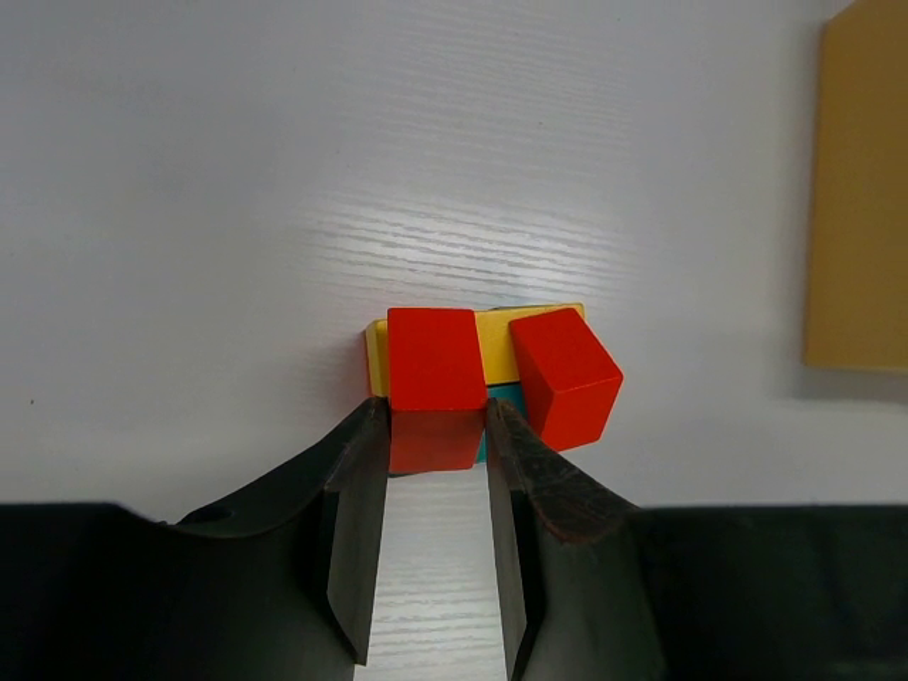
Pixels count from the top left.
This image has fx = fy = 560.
[request] How long is the red block @ column 572, row 379 please? Report lengths in mm.
[reply] 47
[request] Estimate the camera's range to the red block @ column 572, row 379. Report lengths in mm.
[reply] 172
[request] The red block @ column 572, row 379 less wide than 52 millimeters? Answer yes or no.
[reply] yes
